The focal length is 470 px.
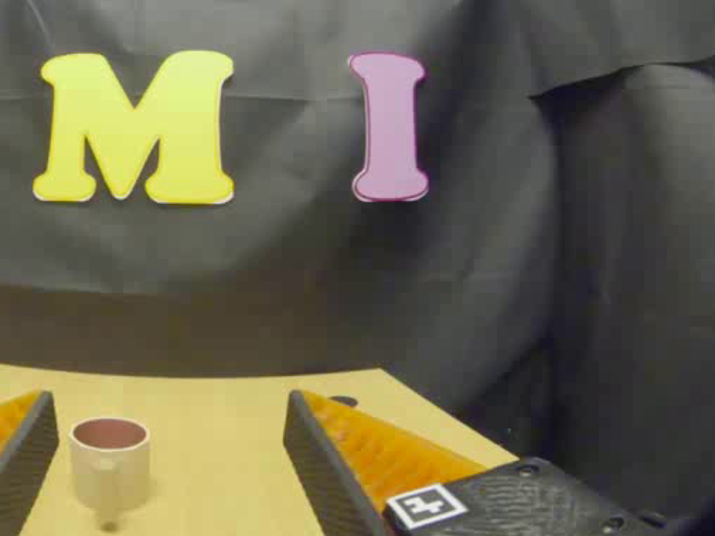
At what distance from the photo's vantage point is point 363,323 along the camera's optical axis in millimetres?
854

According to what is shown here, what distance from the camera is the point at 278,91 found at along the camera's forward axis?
76.5cm

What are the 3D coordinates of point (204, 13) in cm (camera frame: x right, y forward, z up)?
(-25.6, 71.4, 55.8)

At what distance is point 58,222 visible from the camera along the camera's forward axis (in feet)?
2.095

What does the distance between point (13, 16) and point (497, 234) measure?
1.104 m

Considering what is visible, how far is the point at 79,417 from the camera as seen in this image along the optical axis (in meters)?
0.512

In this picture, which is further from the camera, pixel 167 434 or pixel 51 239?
pixel 51 239

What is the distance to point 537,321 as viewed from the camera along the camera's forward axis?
98.9 centimetres

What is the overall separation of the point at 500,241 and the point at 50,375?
889 mm

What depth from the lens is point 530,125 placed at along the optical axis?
36.16 inches

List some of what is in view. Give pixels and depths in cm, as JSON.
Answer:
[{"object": "cup", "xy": [109, 461], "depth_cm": 32.1}]

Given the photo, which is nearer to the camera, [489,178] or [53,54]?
[53,54]

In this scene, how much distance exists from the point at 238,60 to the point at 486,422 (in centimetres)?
102.9

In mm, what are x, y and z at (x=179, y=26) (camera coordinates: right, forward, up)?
(-304, 698, 522)

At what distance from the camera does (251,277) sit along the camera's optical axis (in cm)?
76.6

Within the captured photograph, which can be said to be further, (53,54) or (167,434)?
(53,54)

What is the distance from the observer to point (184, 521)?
37.2cm

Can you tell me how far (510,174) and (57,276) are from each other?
90.2 centimetres
